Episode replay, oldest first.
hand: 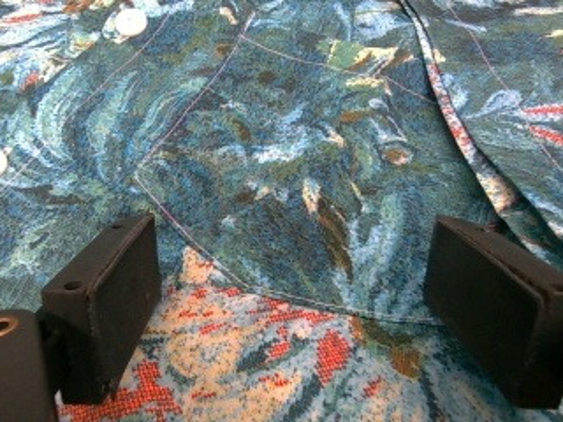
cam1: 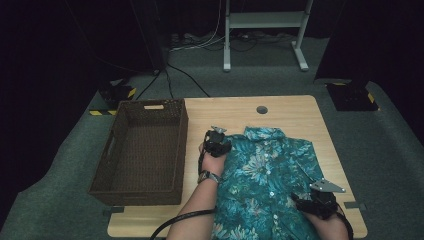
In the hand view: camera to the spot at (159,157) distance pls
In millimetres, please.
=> 144 mm
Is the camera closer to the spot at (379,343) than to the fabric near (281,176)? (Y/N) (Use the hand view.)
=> Y
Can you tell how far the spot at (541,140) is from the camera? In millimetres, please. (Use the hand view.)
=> 149 mm
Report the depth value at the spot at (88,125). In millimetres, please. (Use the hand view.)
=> 151 mm
